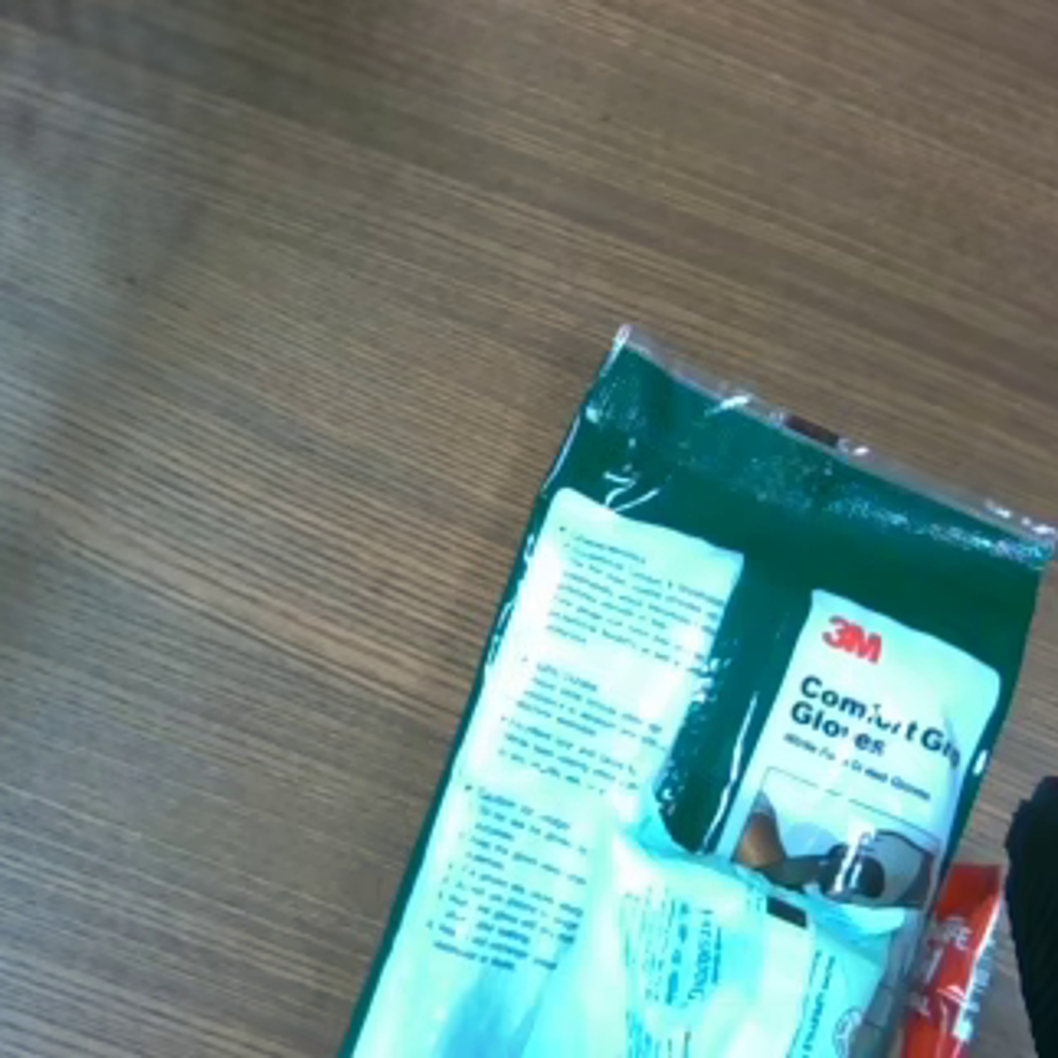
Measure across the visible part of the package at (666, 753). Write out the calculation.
Real size ≈ 12.8 cm
Edges: (475, 686), (951, 853)
Size in the image = sqrt((951 - 475)^2 + (853 - 686)^2) = 504 px
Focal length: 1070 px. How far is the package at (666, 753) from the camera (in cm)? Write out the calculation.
Distance = focal length * real size / size in the image = 1070 * 12.8 / 504 = 27.2 cm
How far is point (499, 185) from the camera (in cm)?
30.1
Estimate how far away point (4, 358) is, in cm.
28.1
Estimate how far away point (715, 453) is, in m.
0.28
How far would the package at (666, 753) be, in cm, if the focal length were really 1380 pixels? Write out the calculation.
Distance = focal length * real size / size in the image = 1380 * 12.8 / 504 = 35.0 cm
